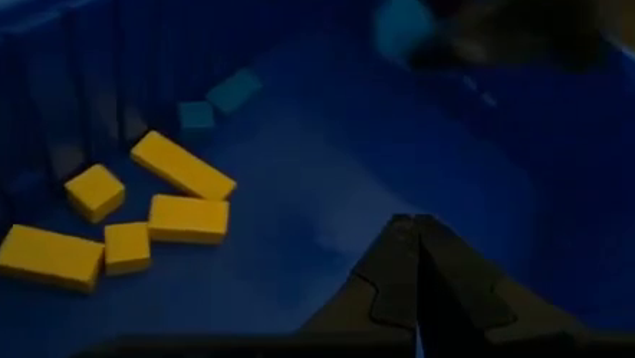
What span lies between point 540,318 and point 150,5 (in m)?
0.315

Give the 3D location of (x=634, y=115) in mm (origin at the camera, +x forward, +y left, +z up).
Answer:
(412, -305, 60)

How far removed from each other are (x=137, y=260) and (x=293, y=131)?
0.651 ft

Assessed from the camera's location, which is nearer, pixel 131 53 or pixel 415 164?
pixel 131 53

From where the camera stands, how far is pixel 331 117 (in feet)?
1.683

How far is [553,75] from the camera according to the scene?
44.8 centimetres

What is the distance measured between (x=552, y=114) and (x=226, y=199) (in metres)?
0.348

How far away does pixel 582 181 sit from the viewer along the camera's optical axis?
47.0cm

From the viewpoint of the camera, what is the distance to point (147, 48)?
34.1 centimetres

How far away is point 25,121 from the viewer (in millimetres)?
295

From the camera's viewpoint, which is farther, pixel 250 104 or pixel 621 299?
pixel 250 104

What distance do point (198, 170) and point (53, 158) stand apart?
11.2 cm

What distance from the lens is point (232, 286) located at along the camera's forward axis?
1.284 ft

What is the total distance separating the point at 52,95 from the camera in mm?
298

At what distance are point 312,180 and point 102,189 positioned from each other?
182mm

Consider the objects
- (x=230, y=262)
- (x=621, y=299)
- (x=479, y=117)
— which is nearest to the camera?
(x=621, y=299)

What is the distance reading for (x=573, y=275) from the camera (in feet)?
1.261

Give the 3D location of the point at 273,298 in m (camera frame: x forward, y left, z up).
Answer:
(0.397, 0.035, -0.098)

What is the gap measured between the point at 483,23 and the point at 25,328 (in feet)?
1.167

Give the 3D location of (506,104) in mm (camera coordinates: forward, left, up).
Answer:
(503, -214, 84)

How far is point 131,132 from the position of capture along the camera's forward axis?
15.97 inches

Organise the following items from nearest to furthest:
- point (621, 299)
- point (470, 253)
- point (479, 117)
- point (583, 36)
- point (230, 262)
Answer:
1. point (470, 253)
2. point (583, 36)
3. point (621, 299)
4. point (230, 262)
5. point (479, 117)

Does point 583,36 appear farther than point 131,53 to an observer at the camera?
No
